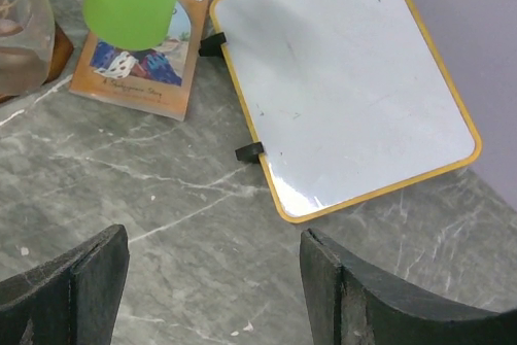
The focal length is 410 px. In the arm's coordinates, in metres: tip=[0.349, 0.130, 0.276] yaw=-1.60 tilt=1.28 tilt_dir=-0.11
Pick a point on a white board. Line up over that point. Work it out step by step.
White board: pixel (357, 116)
Spot straight below the gripper: (150, 303)
Error right in the picture ≈ 0.196 m
Error up in the picture ≈ 0.189 m
Picture right, in the arm's axes = (cos(yaw), sin(yaw)) = (cos(-1.60), sin(-1.60)) = (-0.029, -1.000)
Picture up, in the arm's axes = (-sin(yaw), cos(yaw)) = (1.000, -0.029)
Move = error right · picture right + error up · picture up = 0.196 · (-0.029, -1.000) + 0.189 · (1.000, -0.029) = (0.183, -0.201) m
New position = tip + move = (0.349, 0.130) + (0.183, -0.201) = (0.532, -0.071) m
Distance to move = √(0.183² + (-0.201)²) = 0.272 m
Lined up already (within 0.02 m)? 0.272 ≥ 0.02, so no
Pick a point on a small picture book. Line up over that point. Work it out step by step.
Small picture book: pixel (149, 80)
Spot straight below the gripper: (150, 303)
Error right in the picture ≈ -0.020 m
Error up in the picture ≈ 0.245 m
Picture right, in the arm's axes = (cos(yaw), sin(yaw)) = (cos(-1.60), sin(-1.60)) = (-0.029, -1.000)
Picture up, in the arm's axes = (-sin(yaw), cos(yaw)) = (1.000, -0.029)
Move = error right · picture right + error up · picture up = -0.020 · (-0.029, -1.000) + 0.245 · (1.000, -0.029) = (0.246, 0.013) m
New position = tip + move = (0.349, 0.130) + (0.246, 0.013) = (0.595, 0.143) m
Distance to move = √(0.246² + 0.013²) = 0.246 m
Lined up already (within 0.02 m)? 0.246 ≥ 0.02, so no
